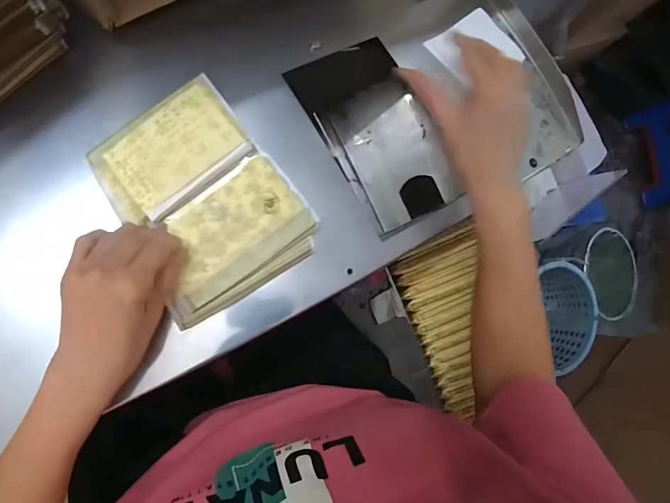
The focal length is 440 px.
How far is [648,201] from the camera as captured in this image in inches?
53.36

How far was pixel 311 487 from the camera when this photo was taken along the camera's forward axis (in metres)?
0.24

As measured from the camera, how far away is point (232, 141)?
0.34 m

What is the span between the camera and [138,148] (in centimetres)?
31.8

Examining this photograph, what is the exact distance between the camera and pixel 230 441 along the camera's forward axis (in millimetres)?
317

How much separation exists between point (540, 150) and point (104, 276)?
0.43m

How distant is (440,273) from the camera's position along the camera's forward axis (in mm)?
489

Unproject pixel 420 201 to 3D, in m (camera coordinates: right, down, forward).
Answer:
(0.114, -0.066, 0.568)

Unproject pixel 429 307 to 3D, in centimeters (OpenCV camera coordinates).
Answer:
(11.0, 6.3, 49.2)

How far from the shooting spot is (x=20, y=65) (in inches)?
11.39

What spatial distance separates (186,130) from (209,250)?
0.10 meters

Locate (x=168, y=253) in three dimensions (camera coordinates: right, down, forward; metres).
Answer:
(-0.117, 0.001, 0.293)

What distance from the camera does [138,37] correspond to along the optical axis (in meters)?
0.37

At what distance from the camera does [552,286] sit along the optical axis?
3.768 feet
